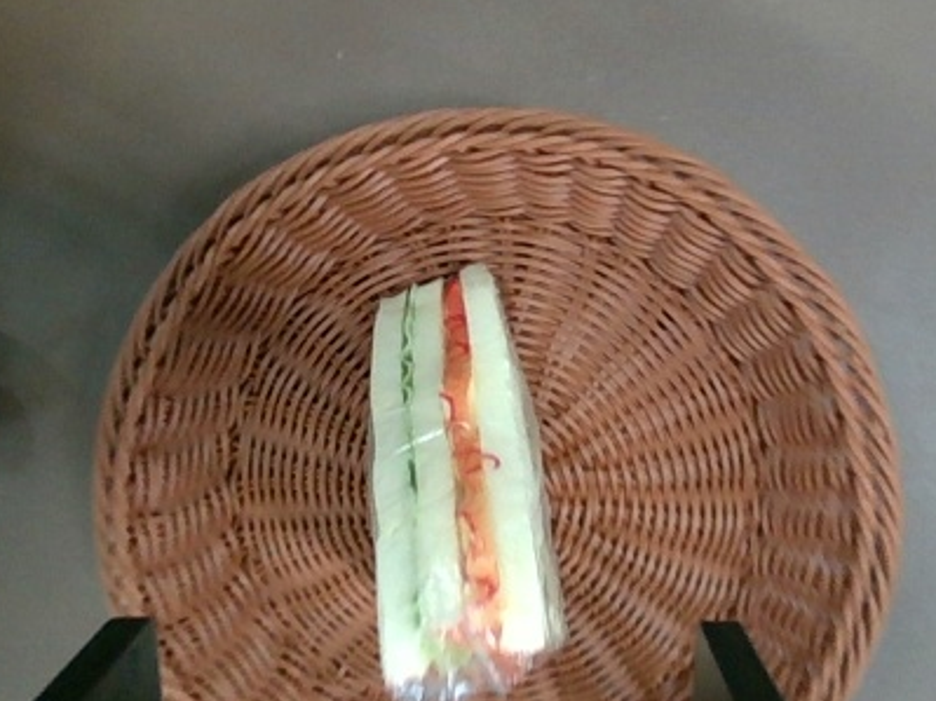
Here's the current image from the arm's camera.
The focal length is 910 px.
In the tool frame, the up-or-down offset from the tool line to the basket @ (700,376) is 7 millimetres up.
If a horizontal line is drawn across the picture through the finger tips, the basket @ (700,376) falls above it.
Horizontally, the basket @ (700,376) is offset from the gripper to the right.
